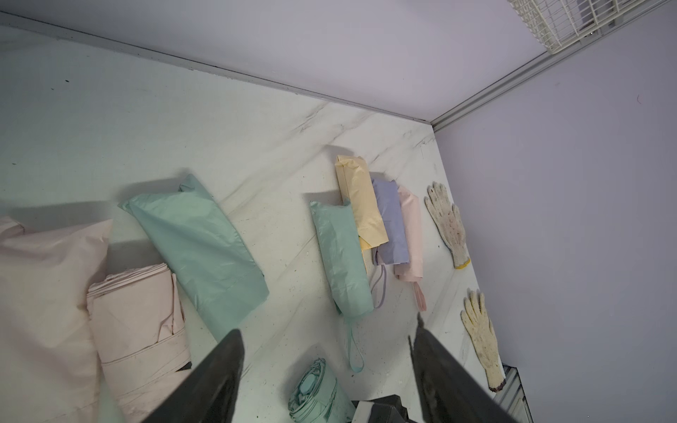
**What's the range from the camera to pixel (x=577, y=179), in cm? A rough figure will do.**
56 centimetres

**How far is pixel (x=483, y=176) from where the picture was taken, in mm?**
701 millimetres

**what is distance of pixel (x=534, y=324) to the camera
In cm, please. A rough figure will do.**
64 centimetres

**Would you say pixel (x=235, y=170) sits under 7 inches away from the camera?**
No

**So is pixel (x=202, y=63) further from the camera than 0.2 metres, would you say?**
Yes

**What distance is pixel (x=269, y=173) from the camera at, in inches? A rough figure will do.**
15 inches

